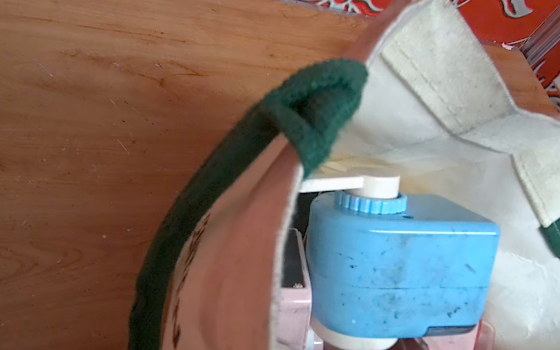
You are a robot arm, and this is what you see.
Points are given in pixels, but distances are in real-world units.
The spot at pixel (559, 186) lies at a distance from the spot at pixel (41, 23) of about 443 mm.
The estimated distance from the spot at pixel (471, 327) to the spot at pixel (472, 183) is 93 mm.
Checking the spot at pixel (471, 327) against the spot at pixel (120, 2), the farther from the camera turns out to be the spot at pixel (120, 2).
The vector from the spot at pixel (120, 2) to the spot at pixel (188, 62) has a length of 95 mm.
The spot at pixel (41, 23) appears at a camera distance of 389 mm.
